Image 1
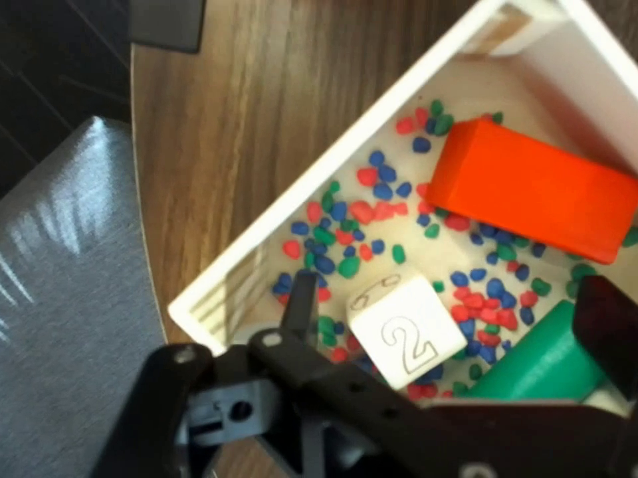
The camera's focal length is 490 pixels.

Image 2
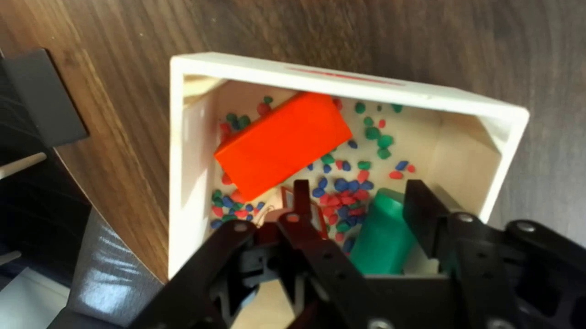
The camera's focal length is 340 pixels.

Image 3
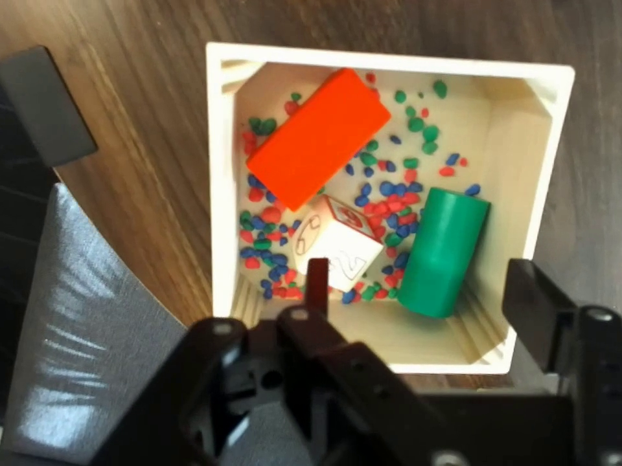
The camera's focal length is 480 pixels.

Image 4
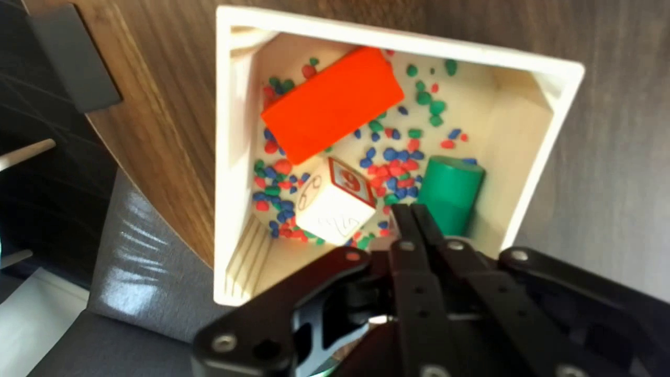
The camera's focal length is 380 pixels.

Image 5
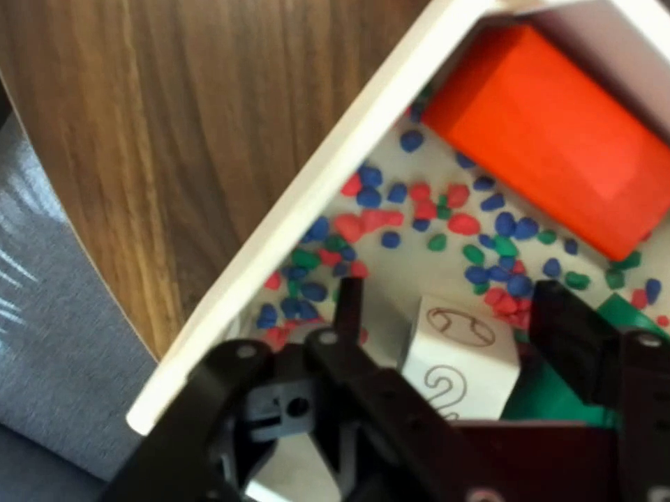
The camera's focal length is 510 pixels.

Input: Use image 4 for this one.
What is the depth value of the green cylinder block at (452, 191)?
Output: The depth is 20.2 centimetres.
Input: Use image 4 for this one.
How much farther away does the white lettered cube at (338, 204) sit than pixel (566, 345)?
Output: Approximately 12.1 centimetres.
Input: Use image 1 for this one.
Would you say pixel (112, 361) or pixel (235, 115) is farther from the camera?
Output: Pixel (112, 361) is deeper.
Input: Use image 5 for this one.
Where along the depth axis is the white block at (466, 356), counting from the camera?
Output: Around 15.1 centimetres.
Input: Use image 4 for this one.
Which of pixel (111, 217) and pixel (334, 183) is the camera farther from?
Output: Pixel (111, 217) lies farther out.
